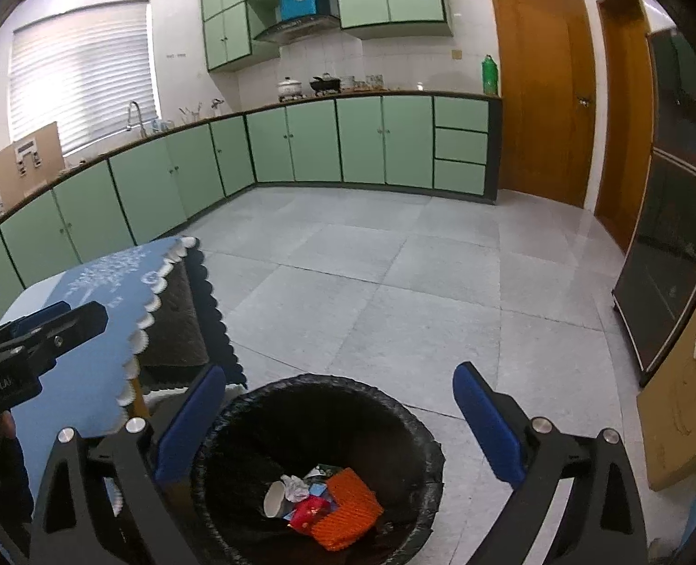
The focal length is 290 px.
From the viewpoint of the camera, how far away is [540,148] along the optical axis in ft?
5.855

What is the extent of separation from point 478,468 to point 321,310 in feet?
2.422

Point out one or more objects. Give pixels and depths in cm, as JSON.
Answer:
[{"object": "red wrapper", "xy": [308, 512], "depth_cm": 37.0}, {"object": "black-lined trash bin", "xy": [413, 431], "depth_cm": 34.7}, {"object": "white paper cup", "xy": [274, 498], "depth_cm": 41.5}]

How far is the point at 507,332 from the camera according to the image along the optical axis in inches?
33.71

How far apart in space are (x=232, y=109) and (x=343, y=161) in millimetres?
1612

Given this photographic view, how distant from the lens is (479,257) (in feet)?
4.093

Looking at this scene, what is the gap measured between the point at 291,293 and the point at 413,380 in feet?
1.981

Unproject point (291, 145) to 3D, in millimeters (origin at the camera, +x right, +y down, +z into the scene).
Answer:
(-468, -1148, 2177)

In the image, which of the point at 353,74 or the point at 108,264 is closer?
the point at 108,264

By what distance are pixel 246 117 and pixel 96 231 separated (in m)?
1.621

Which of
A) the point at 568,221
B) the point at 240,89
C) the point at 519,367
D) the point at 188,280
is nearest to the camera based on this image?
the point at 188,280

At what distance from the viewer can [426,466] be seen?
0.300 m

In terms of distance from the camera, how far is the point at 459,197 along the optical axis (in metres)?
1.868

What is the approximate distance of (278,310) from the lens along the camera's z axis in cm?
105.5

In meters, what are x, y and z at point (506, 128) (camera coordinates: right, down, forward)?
(1.298, -1.258, 1.831)

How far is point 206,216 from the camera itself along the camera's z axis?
6.734 feet

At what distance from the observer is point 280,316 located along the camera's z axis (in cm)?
102.6

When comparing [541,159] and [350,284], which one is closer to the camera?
[350,284]
